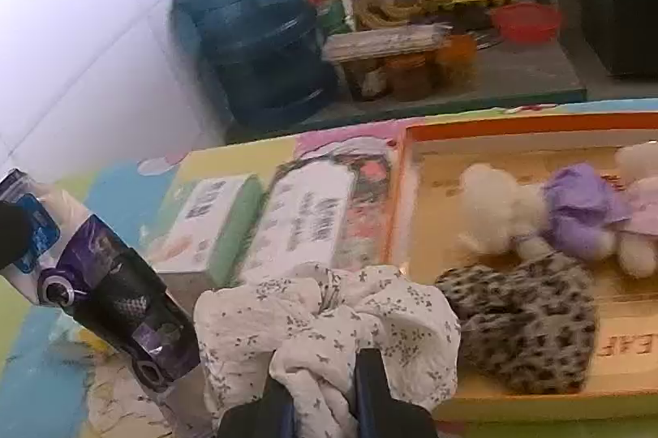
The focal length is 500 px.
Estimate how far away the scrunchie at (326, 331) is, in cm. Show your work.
Actual span ≈ 6.9 cm
Opposite edges: (212, 389), (460, 334)
Span in pixels = √((460 - 212)² + (389 - 334)²) = 254 px
Distance from the camera = focal length · actual span / span in pixels = 500 · 6.9 / 254 = 13.6 cm
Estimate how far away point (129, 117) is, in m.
0.798
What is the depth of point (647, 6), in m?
1.469
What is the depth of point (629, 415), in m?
0.207
